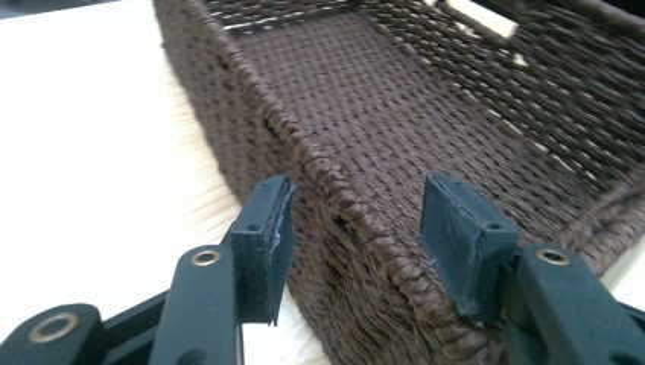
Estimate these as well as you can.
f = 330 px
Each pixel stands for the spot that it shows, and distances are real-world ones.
Tell me how far it is between the spot at pixel column 601, row 125 and the spot at pixel column 203, row 166. A rough figure will do. -> 322mm
Please estimate how far the spot at pixel column 554, row 84 lies from the spot at pixel column 98, row 224. A rough figure will do. -> 374mm
90mm — is the spot at pixel column 3, row 212 closer than that to the camera? Reply YES or NO. -> NO
Give the 3D distance separating the spot at pixel column 181, row 70 and the spot at pixel column 75, row 57. A rough figure will do. -> 140mm
